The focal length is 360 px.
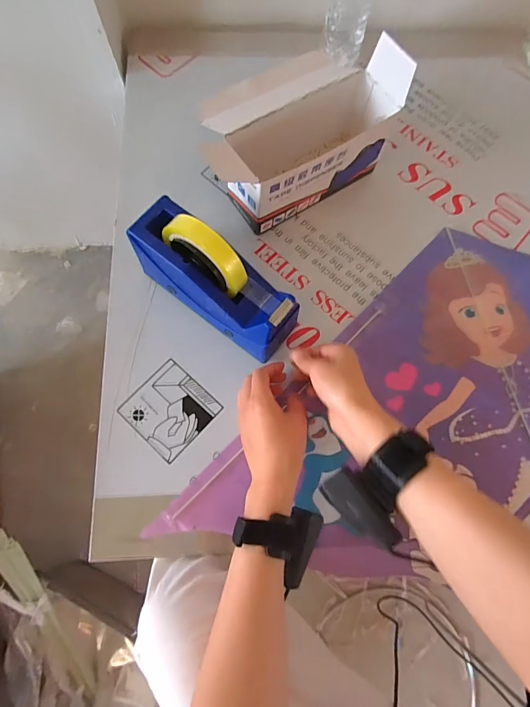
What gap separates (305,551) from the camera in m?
0.36

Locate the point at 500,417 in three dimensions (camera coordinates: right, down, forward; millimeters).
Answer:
(291, 79, 447)

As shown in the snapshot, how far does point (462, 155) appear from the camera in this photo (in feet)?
1.85

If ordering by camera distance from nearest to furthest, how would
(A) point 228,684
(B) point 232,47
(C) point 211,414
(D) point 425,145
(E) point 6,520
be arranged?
(A) point 228,684 < (C) point 211,414 < (D) point 425,145 < (B) point 232,47 < (E) point 6,520

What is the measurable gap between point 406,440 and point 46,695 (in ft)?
2.75

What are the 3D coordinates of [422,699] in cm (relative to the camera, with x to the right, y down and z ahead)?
(33.1, 72.5, 75.6)

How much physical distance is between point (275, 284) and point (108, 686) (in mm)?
841

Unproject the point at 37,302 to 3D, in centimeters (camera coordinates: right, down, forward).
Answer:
(-59.9, -13.3, 95.2)

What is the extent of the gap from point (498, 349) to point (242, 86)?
1.548 feet

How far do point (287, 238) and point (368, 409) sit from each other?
0.29 m

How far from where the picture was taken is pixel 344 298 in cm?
48.7

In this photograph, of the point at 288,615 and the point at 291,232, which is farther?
the point at 291,232

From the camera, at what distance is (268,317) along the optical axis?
1.231 ft

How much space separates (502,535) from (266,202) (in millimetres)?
398

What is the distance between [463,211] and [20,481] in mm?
1029

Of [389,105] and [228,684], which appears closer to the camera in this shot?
[228,684]

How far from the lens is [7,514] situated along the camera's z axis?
785mm

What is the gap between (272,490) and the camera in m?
0.34

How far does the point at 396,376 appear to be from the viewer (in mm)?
461

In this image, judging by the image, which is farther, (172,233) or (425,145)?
(425,145)

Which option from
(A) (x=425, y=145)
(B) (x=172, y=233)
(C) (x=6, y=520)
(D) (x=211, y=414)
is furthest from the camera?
(C) (x=6, y=520)

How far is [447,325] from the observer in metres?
0.48

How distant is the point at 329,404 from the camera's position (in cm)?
35.5
